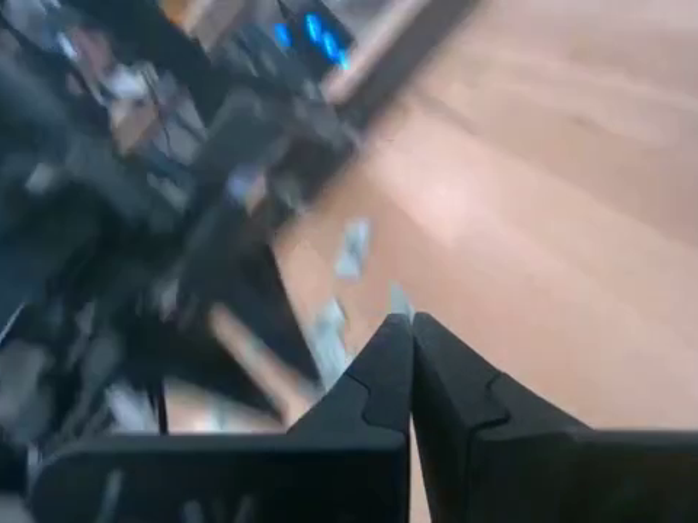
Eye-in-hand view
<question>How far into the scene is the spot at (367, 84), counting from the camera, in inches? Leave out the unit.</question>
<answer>23.5</answer>
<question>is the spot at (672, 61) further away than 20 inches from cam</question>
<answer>No.</answer>
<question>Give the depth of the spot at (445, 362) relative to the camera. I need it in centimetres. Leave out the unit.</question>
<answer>8.1</answer>
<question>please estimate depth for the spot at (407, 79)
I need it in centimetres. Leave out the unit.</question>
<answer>59.1</answer>
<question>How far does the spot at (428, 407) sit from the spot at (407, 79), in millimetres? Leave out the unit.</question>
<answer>565</answer>
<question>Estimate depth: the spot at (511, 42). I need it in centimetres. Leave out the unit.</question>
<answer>48.3</answer>
